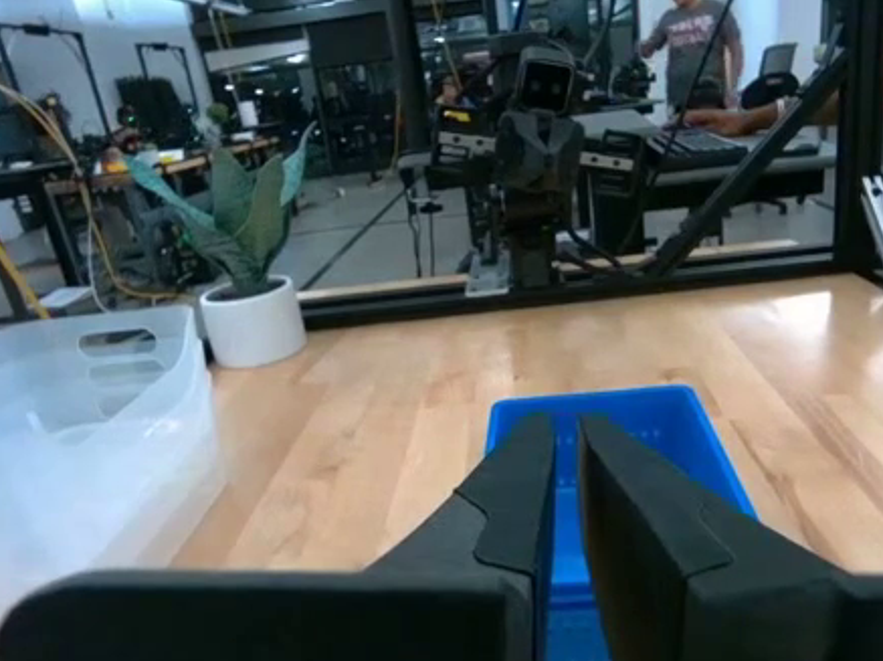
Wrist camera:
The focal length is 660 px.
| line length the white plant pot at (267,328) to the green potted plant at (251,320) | 0.7 inches |
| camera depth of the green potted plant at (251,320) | 26.2 inches |
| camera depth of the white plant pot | 26.5 inches |
